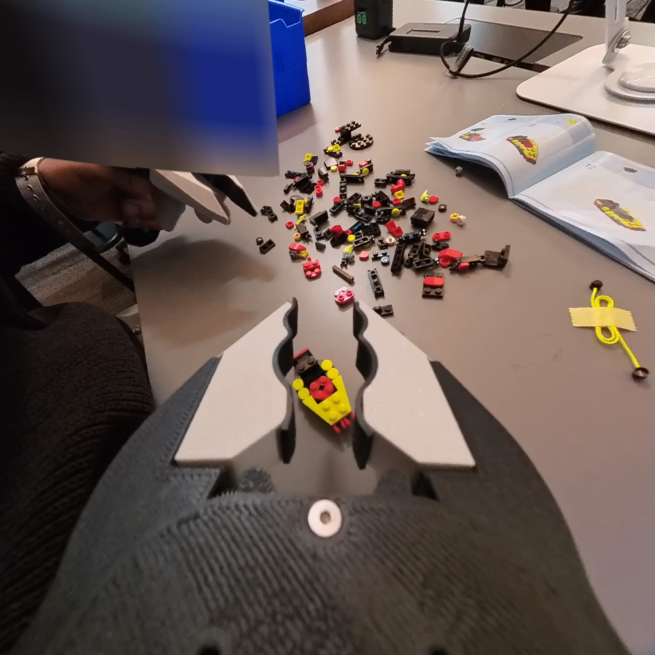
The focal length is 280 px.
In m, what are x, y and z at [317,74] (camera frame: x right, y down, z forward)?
(-0.019, -0.478, 0.521)

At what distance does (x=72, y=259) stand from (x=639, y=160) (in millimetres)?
2214

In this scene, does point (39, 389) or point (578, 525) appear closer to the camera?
point (578, 525)

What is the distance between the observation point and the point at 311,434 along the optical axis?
18.6cm

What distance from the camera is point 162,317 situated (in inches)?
10.56

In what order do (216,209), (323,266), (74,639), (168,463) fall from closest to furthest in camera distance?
(74,639) → (168,463) → (216,209) → (323,266)

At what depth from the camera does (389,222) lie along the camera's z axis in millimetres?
276

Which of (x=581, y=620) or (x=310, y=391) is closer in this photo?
(x=581, y=620)

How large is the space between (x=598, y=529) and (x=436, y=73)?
0.573 meters

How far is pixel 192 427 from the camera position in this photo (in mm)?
70

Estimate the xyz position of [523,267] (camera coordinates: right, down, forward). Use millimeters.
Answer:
(157, -49, 222)

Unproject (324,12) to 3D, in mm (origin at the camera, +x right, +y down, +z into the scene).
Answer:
(-9, -748, 655)

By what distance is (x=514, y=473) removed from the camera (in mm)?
61

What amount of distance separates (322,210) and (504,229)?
0.180 meters

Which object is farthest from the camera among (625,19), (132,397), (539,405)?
(625,19)

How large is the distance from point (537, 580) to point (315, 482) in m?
0.145

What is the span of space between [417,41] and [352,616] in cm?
69.3

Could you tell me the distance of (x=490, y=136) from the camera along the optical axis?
0.293 meters

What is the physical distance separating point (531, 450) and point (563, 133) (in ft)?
0.967

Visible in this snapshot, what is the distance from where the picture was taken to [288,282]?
0.262 meters

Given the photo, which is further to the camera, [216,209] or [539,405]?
[216,209]

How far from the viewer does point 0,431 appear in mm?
152

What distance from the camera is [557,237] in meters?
0.230
